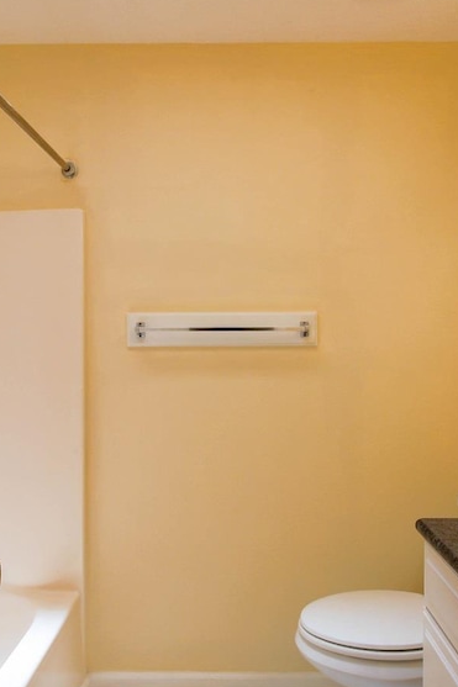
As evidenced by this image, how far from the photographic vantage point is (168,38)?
2.17 meters

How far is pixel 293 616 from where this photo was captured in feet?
7.29

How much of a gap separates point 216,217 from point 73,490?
1.06 m

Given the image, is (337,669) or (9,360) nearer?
(337,669)

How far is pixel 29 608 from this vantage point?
2.04m

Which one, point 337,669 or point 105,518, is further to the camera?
point 105,518

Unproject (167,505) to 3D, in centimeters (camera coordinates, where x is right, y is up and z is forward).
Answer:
(-22, -57, 221)

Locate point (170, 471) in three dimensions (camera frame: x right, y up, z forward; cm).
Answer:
(-20, -45, 221)

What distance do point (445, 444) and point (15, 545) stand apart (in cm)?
152

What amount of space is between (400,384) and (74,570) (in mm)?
1293

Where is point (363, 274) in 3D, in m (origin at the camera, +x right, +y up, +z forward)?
(0.47, 0.24, 2.21)

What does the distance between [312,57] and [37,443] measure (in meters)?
1.64

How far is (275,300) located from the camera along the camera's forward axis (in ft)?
7.24

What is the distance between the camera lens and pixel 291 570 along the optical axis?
7.29 feet

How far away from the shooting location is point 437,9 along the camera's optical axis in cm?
198

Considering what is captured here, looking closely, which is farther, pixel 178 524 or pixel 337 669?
pixel 178 524

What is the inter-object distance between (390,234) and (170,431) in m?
1.02

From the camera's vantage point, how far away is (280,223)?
221cm

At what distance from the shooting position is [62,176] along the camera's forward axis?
2203 millimetres

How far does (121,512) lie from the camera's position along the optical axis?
221cm

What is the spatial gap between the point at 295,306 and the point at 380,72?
862mm
